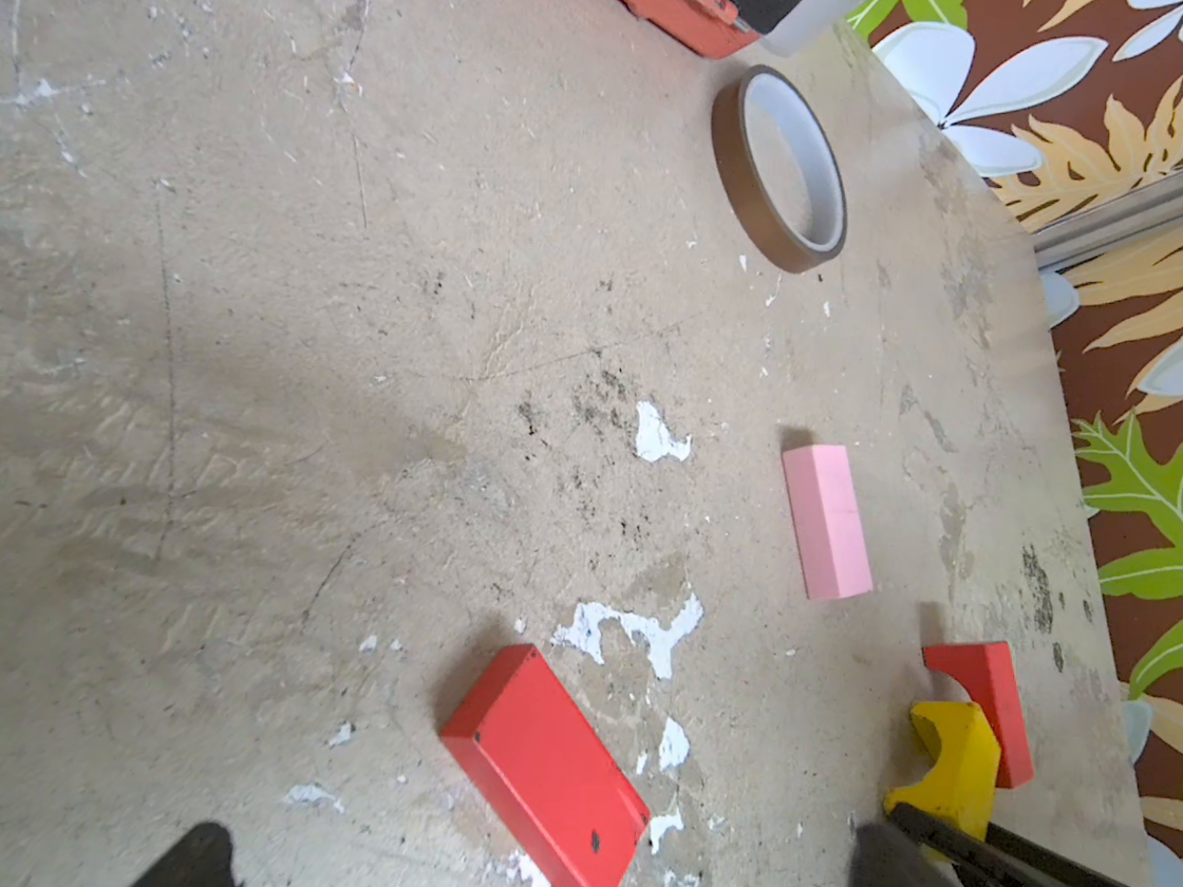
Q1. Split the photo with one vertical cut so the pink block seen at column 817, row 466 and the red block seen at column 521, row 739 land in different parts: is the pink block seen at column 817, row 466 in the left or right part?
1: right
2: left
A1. 1

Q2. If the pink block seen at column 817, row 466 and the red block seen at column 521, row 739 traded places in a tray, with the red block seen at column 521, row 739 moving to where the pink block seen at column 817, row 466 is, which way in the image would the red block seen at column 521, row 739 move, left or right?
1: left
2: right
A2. 2

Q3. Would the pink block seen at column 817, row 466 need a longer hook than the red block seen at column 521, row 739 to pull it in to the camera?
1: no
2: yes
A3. 2

